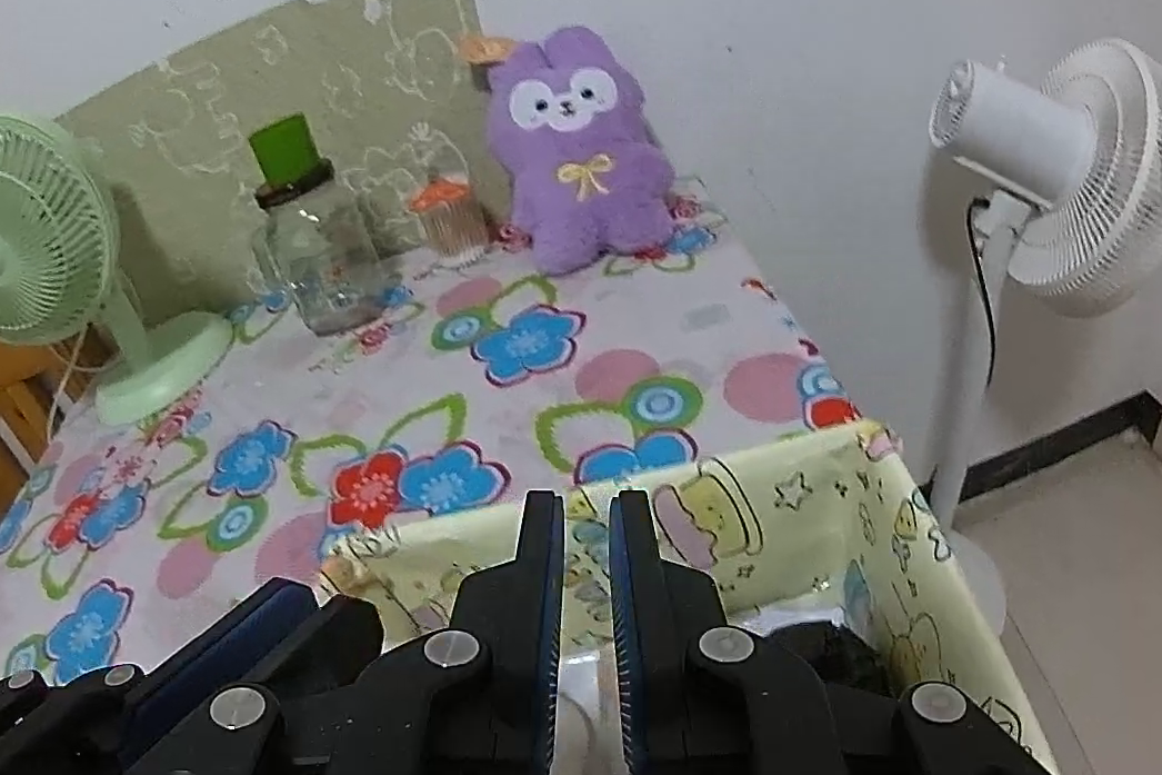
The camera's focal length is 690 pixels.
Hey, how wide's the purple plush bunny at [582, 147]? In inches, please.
About 5.3 in across.

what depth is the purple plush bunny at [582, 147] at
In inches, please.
Roughly 21.4 in.

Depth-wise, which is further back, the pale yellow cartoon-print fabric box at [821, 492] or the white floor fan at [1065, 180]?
the white floor fan

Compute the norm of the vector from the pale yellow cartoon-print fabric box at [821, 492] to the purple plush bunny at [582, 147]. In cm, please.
roughly 39.1 cm

